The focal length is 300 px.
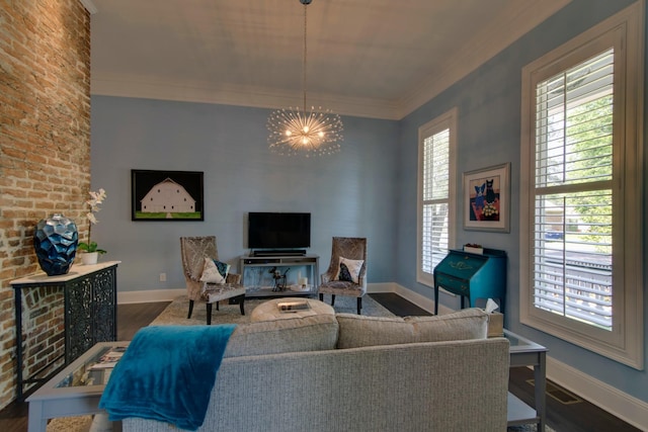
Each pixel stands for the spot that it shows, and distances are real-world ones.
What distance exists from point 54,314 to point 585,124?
457 centimetres

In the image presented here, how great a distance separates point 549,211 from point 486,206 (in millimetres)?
736

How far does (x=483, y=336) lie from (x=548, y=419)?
1114 mm

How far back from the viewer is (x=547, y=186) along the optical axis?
2564 millimetres

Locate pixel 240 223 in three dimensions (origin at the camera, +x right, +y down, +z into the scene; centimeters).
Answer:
(-133, 11, 478)

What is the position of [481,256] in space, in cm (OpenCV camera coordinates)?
(163, 42, 311)

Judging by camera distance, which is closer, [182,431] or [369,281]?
[182,431]

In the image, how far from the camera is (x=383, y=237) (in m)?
5.28

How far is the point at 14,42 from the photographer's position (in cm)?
211

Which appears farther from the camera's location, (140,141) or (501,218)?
(140,141)

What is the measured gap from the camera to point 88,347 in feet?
8.13

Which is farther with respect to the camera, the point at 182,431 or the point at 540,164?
the point at 540,164

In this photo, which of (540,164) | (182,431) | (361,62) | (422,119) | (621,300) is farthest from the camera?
(422,119)

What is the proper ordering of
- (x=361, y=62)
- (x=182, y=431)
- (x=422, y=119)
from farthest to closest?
(x=422, y=119), (x=361, y=62), (x=182, y=431)

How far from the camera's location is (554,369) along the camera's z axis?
2.48 m

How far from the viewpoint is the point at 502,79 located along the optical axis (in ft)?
10.1

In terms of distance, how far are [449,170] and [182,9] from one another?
349 centimetres

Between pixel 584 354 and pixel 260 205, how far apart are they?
163 inches

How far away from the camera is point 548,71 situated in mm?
2578

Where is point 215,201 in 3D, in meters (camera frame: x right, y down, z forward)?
(-1.70, -0.22, 4.70)

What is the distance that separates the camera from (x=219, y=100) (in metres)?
4.68

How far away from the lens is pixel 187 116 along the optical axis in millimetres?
4598

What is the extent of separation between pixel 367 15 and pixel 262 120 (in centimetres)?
235
